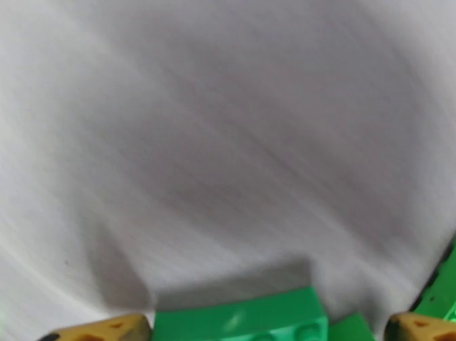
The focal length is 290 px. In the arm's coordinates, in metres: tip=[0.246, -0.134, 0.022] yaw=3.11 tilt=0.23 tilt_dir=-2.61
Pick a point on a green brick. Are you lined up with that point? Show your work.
Green brick: pixel (239, 339)
Going straight down, the gripper lands at: (269, 335)
Error right in the picture ~ -0.011 m
Error up in the picture ~ 0.003 m
Picture right, in the arm's axes = (cos(yaw), sin(yaw)) = (cos(3.11), sin(3.11)) = (-1.000, 0.032)
Picture up, in the arm's axes = (-sin(yaw), cos(yaw)) = (-0.032, -1.000)
Move = error right * picture right + error up * picture up = -0.011 * (-1.000, 0.032) + 0.003 * (-0.032, -1.000) = (0.011, -0.003) m
Goal = tip + move = (0.246, -0.134) + (0.011, -0.003) = (0.257, -0.137) m
Length of the move = sqrt(0.011**2 + (-0.003)**2) = 0.011 m
Lined up (within 0.02 m)? 0.011 < 0.02, so yes
